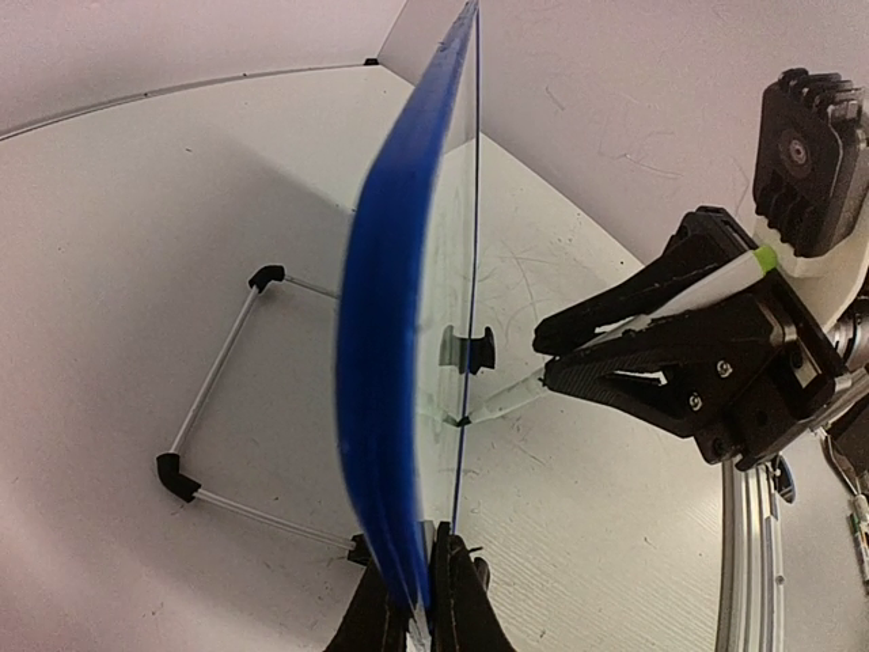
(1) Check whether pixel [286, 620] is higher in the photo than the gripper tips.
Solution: No.
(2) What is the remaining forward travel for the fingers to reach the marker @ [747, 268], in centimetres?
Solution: About 6.5 centimetres.
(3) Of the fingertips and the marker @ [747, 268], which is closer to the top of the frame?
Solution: The marker @ [747, 268].
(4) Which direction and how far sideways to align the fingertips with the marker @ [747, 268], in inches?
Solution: Right by 4.4 inches.
